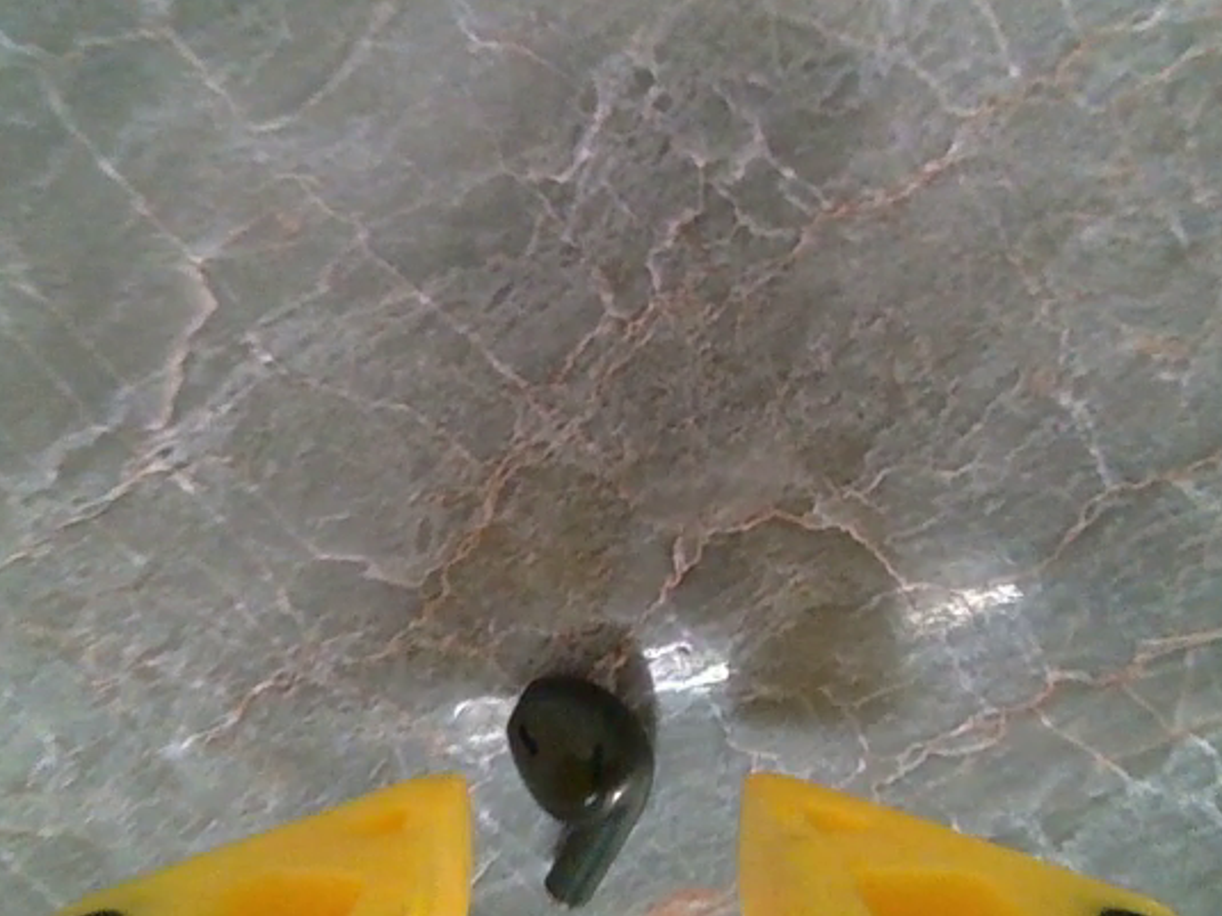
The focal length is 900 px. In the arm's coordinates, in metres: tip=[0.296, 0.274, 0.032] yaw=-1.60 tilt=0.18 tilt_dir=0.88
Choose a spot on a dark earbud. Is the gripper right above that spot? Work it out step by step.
Dark earbud: pixel (579, 757)
Where the gripper would land: (615, 772)
Offset right in the picture ~ -0.004 m
Offset up in the picture ~ 0.002 m
Picture right, in the arm's axes = (cos(yaw), sin(yaw)) = (cos(-1.60), sin(-1.60)) = (-0.029, -1.000)
Picture up, in the arm's axes = (-sin(yaw), cos(yaw)) = (1.000, -0.029)
Move = offset right * picture right + offset up * picture up = -0.004 * (-0.029, -1.000) + 0.002 * (1.000, -0.029) = (0.002, 0.004) m
New position = tip + move = (0.296, 0.274) + (0.002, 0.004) = (0.298, 0.278) m
Length of the move = sqrt(0.002**2 + 0.004**2) = 0.004 m
Lined up (within 0.02 m)? 0.004 < 0.02, so yes
